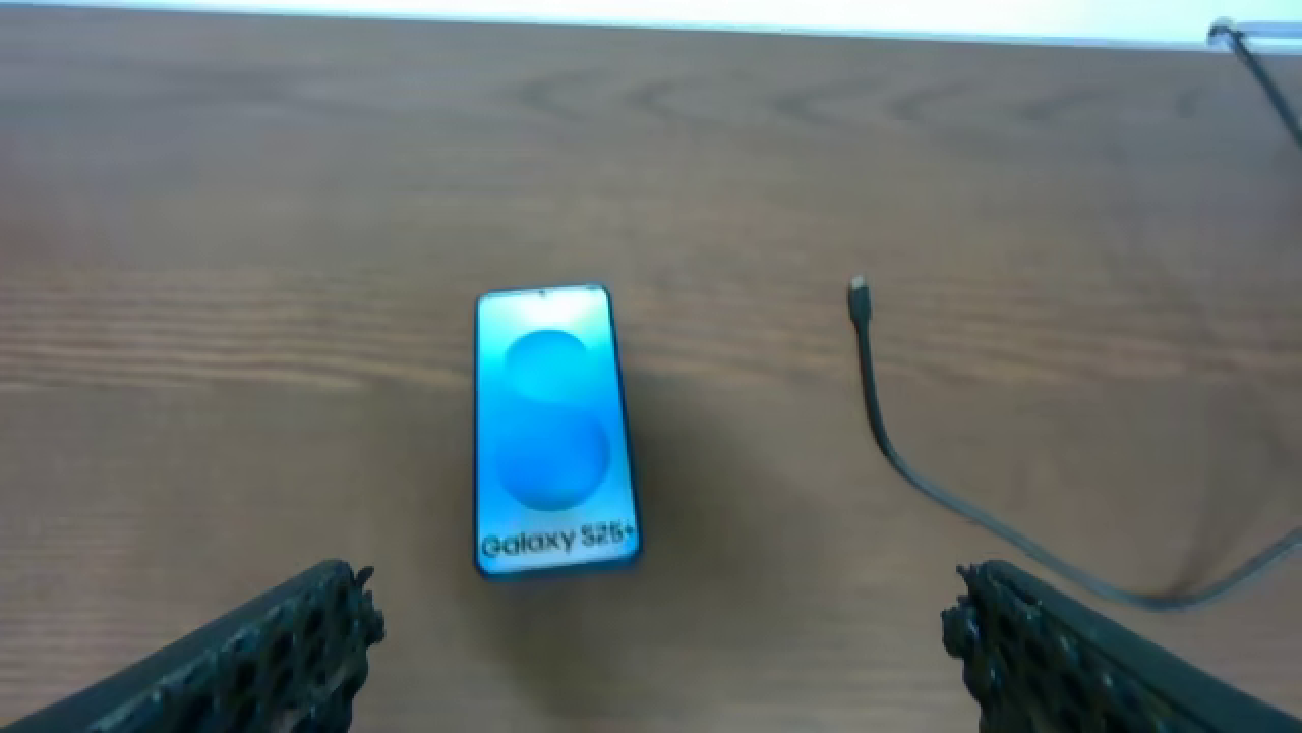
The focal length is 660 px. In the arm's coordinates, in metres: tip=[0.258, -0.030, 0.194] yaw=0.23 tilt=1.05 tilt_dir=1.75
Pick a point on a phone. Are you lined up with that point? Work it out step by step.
Phone: at (558, 522)
Where the gripper would land if lowered straight down: below the image
Error right in the image ≈ -0.027 m
Error up in the image ≈ 0.083 m
Image right, in the arm's axes = (cos(yaw), sin(yaw)) = (cos(0.23), sin(0.23)) = (0.974, 0.228)
Image up, in the arm's axes = (-sin(yaw), cos(yaw)) = (-0.228, 0.974)
Move = error right × image right + error up × image up = -0.027 × (0.974, 0.228) + 0.083 × (-0.228, 0.974) = (-0.045, 0.075) m
Target = tip + move = (0.258, -0.030) + (-0.045, 0.075) = (0.213, 0.045) m
Length of the move = √((-0.045)² + 0.075²) = 0.087 m
Lined up (within 0.02 m)? 0.087 ≥ 0.02, so no
